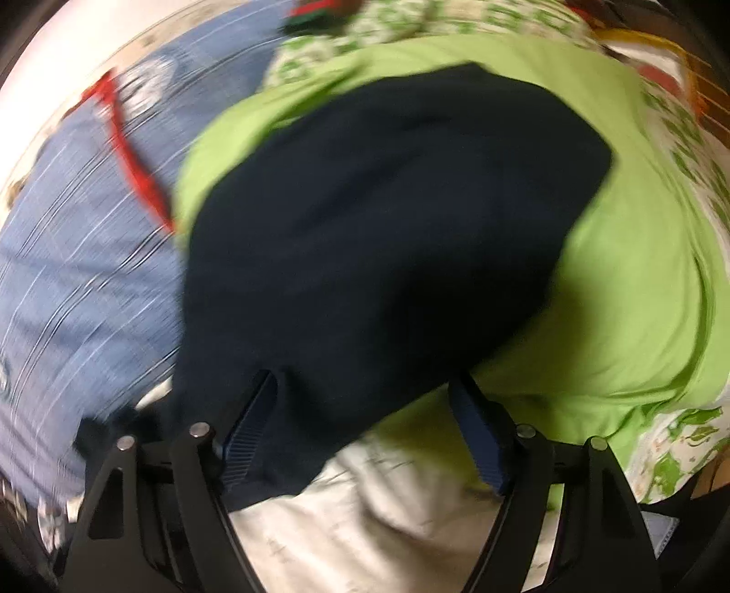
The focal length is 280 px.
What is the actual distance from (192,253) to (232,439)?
128mm

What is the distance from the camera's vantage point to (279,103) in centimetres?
14.4

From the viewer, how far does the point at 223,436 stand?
0.067m

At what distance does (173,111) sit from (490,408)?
439 millimetres

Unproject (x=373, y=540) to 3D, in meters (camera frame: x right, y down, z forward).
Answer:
(0.007, 0.150, 0.128)

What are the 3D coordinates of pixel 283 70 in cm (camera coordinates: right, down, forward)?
(-10.4, -30.4, 26.6)

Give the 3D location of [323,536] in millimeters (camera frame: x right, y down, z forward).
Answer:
(-28, 172, 150)

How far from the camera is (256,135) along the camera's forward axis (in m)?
0.138

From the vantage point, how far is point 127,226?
261 millimetres

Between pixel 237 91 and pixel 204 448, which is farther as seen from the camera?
pixel 237 91

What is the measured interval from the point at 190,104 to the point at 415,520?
486 mm

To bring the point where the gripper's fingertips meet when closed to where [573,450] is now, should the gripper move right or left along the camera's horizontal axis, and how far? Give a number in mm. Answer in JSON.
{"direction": "right", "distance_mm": 64}

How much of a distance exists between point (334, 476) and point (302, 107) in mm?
246

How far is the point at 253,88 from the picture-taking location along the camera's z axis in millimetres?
280

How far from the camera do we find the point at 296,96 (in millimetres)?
146

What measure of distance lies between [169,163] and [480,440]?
1.326 ft

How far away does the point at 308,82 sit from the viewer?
0.157 m

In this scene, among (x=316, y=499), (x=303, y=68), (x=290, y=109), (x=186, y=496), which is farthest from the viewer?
(x=303, y=68)

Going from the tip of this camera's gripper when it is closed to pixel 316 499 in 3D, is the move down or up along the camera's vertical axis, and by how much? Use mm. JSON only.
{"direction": "down", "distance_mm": 109}

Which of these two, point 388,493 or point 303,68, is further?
point 303,68

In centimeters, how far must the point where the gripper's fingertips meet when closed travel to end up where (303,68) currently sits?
36.9

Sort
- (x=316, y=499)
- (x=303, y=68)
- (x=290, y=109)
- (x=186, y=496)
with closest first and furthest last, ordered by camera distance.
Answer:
1. (x=186, y=496)
2. (x=290, y=109)
3. (x=316, y=499)
4. (x=303, y=68)

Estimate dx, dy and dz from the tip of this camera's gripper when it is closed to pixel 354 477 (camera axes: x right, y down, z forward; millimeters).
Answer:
(-6, 80, 31)

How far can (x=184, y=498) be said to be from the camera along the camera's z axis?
0.042 metres

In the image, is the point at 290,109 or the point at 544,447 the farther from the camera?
the point at 290,109

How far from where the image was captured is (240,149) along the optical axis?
0.140m

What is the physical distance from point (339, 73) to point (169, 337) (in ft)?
1.195
